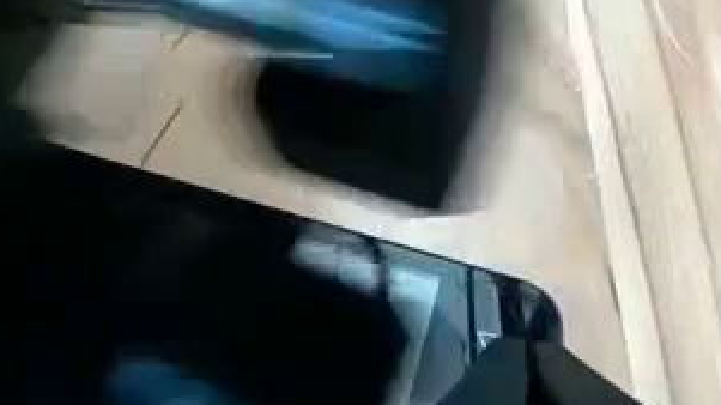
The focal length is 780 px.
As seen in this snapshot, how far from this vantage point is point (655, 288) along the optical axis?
146 millimetres

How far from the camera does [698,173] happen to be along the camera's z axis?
170 mm

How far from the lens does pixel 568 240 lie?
152 millimetres

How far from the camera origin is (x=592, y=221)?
0.157 m

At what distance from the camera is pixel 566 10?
21.1cm

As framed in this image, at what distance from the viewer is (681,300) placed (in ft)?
0.472
